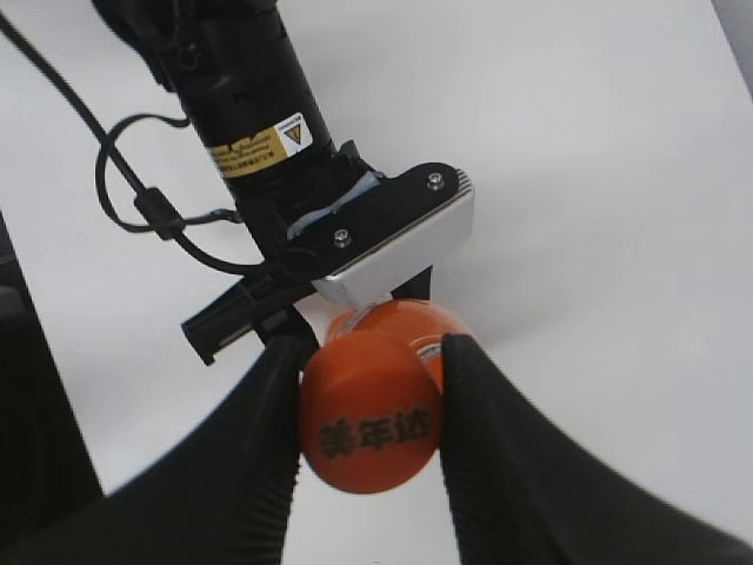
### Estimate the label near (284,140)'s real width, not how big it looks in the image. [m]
About 0.014 metres.

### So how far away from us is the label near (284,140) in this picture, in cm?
About 25.5 centimetres.

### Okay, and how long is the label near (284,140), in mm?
close to 44 millimetres

